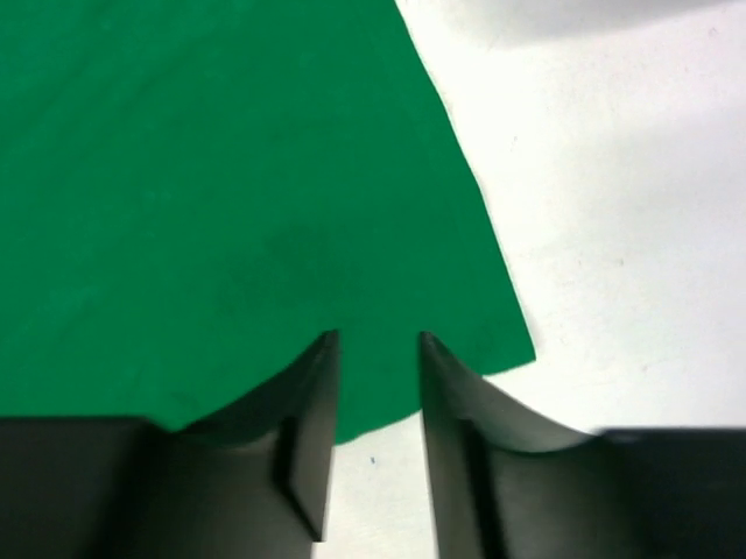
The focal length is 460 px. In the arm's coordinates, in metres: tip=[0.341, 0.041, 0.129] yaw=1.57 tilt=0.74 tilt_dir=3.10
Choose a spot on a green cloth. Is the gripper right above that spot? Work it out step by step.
Green cloth: pixel (237, 179)
Where the gripper would land: (372, 289)
Error right in the image ≈ -0.074 m
Error up in the image ≈ 0.061 m
Image right, in the arm's axes = (cos(yaw), sin(yaw)) = (cos(1.57), sin(1.57)) = (0.001, 1.000)
Image up, in the arm's axes = (-sin(yaw), cos(yaw)) = (-1.000, 0.001)
Move = error right · image right + error up · image up = -0.074 · (0.001, 1.000) + 0.061 · (-1.000, 0.001) = (-0.061, -0.074) m
Target = tip + move = (0.341, 0.041) + (-0.061, -0.074) = (0.280, -0.033) m
Length of the move = √((-0.061)² + (-0.074)²) = 0.096 m
Lined up (within 0.02 m)? 0.096 ≥ 0.02, so no
